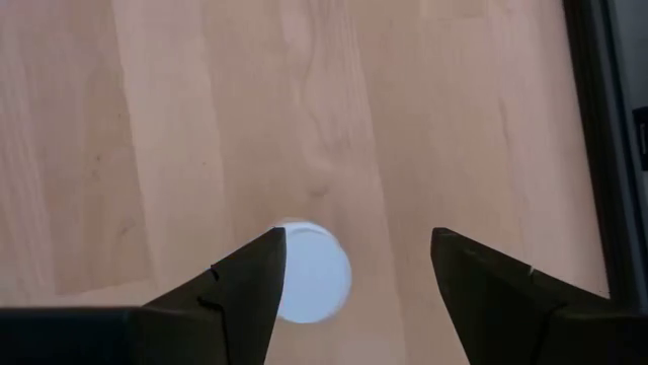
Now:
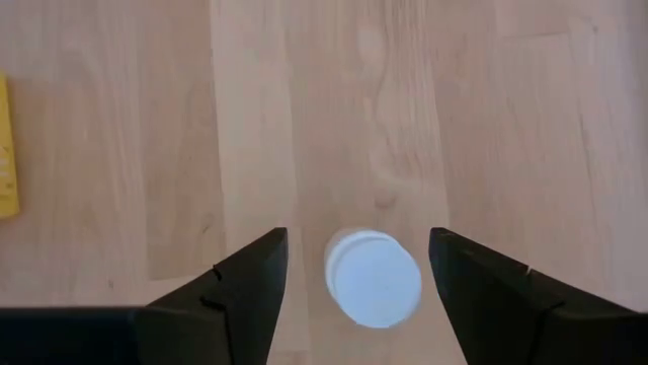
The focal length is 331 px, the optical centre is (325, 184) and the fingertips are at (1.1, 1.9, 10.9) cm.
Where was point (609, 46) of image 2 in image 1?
[521, 30]
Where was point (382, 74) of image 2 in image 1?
[309, 57]
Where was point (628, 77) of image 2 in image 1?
[539, 61]
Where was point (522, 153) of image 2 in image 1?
[450, 137]
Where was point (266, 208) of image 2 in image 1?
[192, 205]
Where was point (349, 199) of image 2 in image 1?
[281, 190]
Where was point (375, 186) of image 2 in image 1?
[307, 175]
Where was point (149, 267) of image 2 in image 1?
[57, 280]
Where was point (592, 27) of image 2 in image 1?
[507, 11]
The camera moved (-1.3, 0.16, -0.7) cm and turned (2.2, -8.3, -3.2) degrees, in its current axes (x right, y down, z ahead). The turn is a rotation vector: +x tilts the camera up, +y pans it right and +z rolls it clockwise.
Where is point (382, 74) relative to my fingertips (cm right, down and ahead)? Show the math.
Match in image 1: (309, 57)
Lens distortion: small
With the camera's turn undone = (309, 57) rotated by (-2.2, 8.3, 3.2) degrees = (364, 71)
Disparity in x = 364 - 382 = -18 px
Pixels from centre = 364 - 325 = 39 px
Depth = (focal length * move right - pixels from centre * move ahead) / disparity = (331 * (-1.3) - 39 * (-0.7)) / (-18) = (-430.3 - (-27.3)) / (-18) = -403 / (-18) = 22.4 cm
Right of the camera = (x - centre x) * depth / focal length = (382 - 325) * 22.4 / 331 = 3.9 cm
Down from the camera = (y - centre y) * depth / focal length = (74 - 184) * 22.4 / 331 = -7.4 cm
From the fingertips = (right, down, depth) - fingertips = (3.9, -7.4, 22.4) - (1.1, 1.9, 10.9) = (2.8, -9.3, 11.5) cm
Between the fingers? no
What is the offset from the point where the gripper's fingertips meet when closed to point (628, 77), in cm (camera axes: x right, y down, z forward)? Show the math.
Match in image 1: (539, 61)
Lens distortion: small
With the camera's turn undone = (539, 61) rotated by (-2.2, 8.3, 3.2) degrees = (618, 77)
Disparity in x = 618 - 628 = -10 px
Pixels from centre = 618 - 325 = 293 px
Depth = (focal length * move right - pixels from centre * move ahead) / disparity = (331 * (-1.3) - 293 * (-0.7)) / (-10) = (-430.3 - (-205.1)) / (-10) = -225.2 / (-10) = 22.5 cm
Right of the camera: about 20.8 cm
Down from the camera: about -7.3 cm
From the fingertips = (right, down, depth) - fingertips = (20.8, -7.3, 22.5) - (1.1, 1.9, 10.9) = (19.7, -9.2, 11.6) cm
Between the fingers? no
